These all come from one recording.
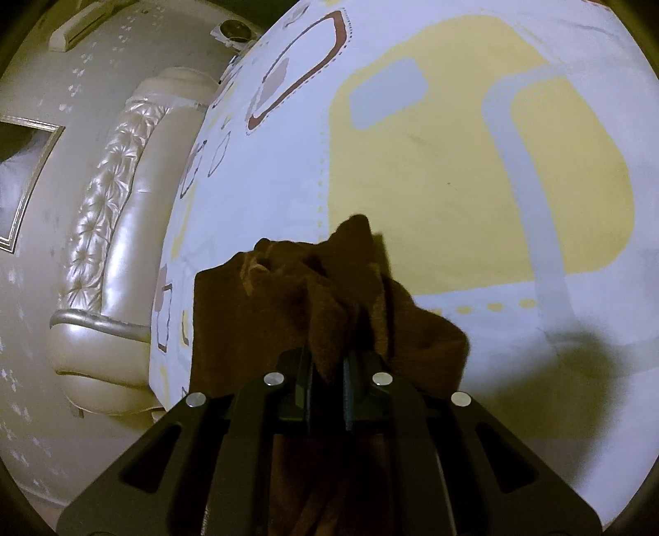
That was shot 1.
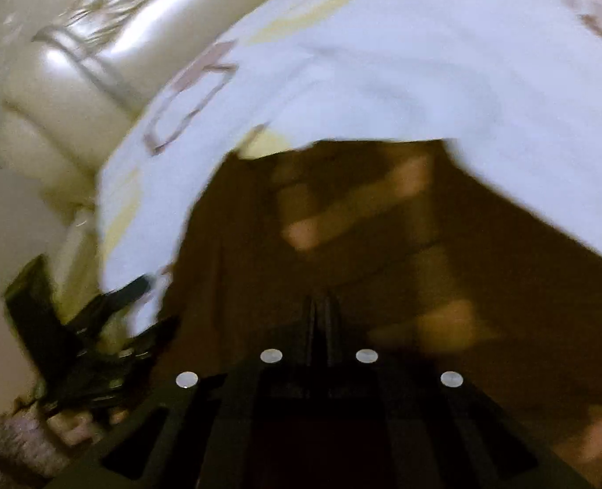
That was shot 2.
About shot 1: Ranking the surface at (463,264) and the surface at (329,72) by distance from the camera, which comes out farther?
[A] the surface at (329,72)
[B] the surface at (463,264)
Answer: A
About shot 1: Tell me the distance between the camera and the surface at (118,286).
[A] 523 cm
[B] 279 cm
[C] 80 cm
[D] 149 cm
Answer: C
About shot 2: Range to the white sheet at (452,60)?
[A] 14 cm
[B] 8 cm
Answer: A
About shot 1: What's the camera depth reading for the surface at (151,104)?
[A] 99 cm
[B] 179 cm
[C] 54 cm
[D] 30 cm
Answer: A
